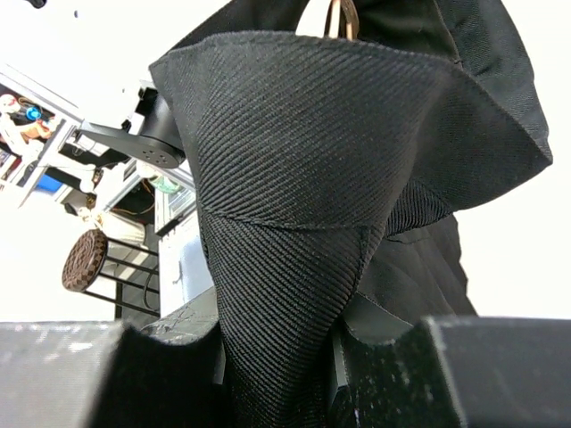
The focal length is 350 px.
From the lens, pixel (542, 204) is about 48.1 centimeters away.
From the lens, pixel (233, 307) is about 7.5 centimeters away.
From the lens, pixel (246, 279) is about 7.1 centimeters away.
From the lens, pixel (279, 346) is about 7.5 centimeters away.
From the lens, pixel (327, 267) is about 7.0 centimeters away.
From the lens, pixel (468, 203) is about 10.8 centimeters away.
